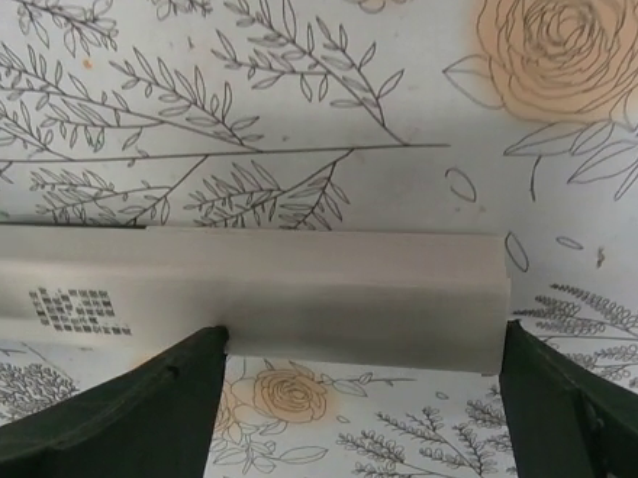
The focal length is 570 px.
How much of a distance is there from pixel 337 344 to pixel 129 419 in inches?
2.48

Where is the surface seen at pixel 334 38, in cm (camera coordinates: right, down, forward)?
(0.4, -4.6, 13.4)

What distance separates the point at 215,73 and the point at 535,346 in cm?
10.1

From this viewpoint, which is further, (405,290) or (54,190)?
(54,190)

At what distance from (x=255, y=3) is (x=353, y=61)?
2.6cm

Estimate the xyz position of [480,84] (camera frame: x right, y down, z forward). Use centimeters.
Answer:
(3.7, -3.6, 13.0)

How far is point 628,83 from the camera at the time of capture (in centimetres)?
12.2

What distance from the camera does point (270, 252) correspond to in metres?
0.148

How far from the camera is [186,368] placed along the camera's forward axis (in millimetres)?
119

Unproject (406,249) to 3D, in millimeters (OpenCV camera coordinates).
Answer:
(22, 3, 144)

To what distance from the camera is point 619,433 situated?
0.076 metres

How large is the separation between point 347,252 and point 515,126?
0.051 metres

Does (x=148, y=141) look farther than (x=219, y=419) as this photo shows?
No

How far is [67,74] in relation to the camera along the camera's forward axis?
0.156 metres

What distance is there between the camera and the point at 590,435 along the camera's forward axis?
85 millimetres

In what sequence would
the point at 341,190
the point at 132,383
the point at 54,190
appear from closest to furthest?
the point at 132,383
the point at 341,190
the point at 54,190

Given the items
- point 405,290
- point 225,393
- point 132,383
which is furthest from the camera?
point 225,393

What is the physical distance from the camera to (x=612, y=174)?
133 millimetres

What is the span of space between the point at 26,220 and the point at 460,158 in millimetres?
134

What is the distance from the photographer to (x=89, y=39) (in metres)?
0.149

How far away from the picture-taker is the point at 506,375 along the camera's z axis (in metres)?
0.136

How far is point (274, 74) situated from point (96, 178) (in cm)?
6.5

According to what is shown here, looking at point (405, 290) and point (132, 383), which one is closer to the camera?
point (132, 383)
